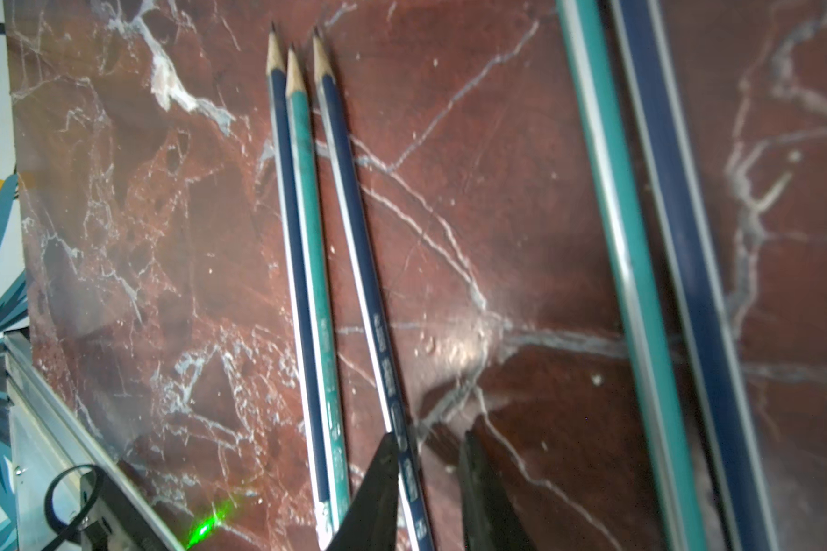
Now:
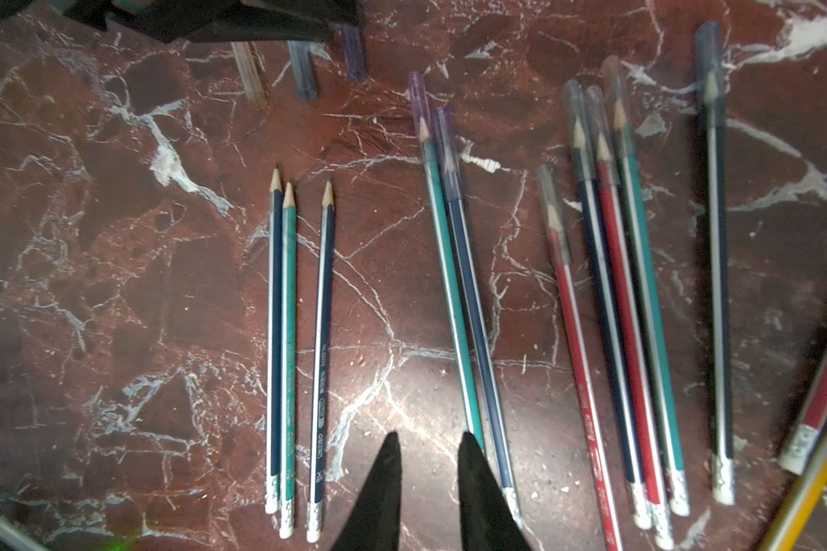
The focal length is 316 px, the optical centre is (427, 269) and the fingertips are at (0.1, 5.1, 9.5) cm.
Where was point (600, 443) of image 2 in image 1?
out of view
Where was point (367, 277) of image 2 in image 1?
[431, 198]
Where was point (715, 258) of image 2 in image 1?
out of view
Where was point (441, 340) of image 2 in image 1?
[590, 314]
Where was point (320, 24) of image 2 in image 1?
out of view
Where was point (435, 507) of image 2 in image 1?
out of view
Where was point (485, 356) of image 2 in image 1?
[719, 351]
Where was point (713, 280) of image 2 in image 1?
out of view
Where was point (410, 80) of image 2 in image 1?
out of view
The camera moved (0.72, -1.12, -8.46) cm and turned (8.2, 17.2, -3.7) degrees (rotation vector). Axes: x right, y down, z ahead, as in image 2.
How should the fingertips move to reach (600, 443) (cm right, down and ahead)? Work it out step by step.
Match in image 1: out of view, so can't triangulate
Estimated depth ~ 14.7 cm
Right of the camera ~ 8.0 cm
Down from the camera ~ 7.6 cm
From the fingertips = (right, down, depth) - fingertips = (8.0, 7.6, 14.7) - (0.1, 5.1, 9.5) = (7.9, 2.5, 5.2) cm
Between the fingers? no
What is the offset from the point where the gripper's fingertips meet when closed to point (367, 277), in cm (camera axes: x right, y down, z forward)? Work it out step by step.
Match in image 1: (431, 198)
Lens distortion: small, but non-square pixels can throw off triangulation
Estimated depth ~ 17.7 cm
Right of the camera = (x - centre x) * depth / focal length = (367 - 427) * 17.7 / 316 = -3.4 cm
Down from the camera = (y - centre y) * depth / focal length = (277 - 269) * 17.7 / 316 = 0.4 cm
From the fingertips = (right, down, depth) - fingertips = (-3.4, 0.4, 17.7) - (0.1, 5.1, 9.5) = (-3.5, -4.7, 8.2) cm
Between the fingers? no
